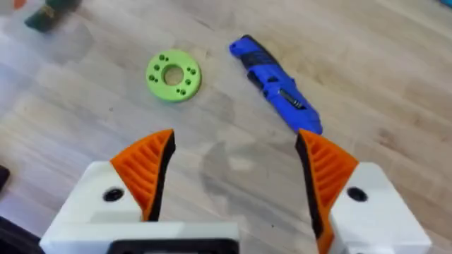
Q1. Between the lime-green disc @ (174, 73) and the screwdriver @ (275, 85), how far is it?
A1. 17.4 cm

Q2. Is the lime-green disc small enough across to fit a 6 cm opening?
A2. no

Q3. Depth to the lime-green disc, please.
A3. 44.8 cm

